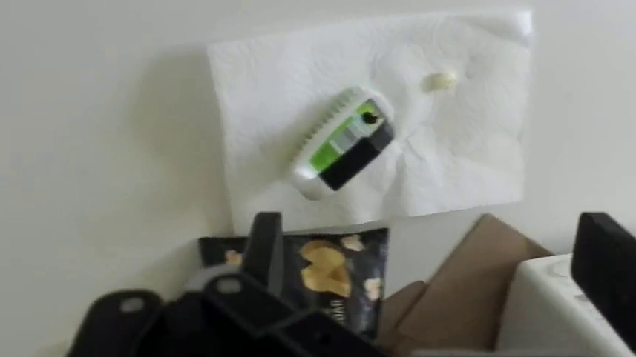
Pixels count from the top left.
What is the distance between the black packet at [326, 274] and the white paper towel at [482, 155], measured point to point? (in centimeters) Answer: 17.8 centimeters or so.
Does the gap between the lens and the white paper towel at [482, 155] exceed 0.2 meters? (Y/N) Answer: Y
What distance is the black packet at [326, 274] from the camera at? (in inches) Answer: Roughly 19.1 inches from the viewpoint.
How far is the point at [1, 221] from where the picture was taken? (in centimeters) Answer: About 43.8 centimeters from the camera.
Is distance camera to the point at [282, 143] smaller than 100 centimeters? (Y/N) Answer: Y
